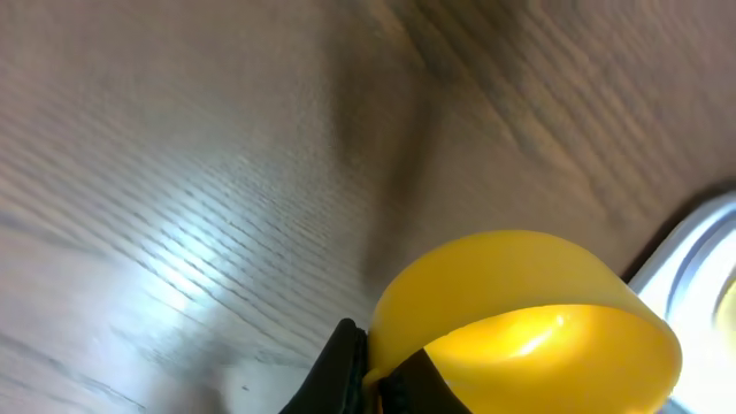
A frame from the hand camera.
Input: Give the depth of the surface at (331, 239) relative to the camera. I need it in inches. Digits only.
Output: 8.5
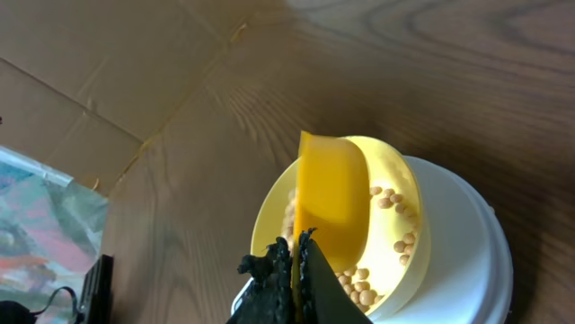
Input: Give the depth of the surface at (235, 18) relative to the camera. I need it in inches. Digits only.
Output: 32.9
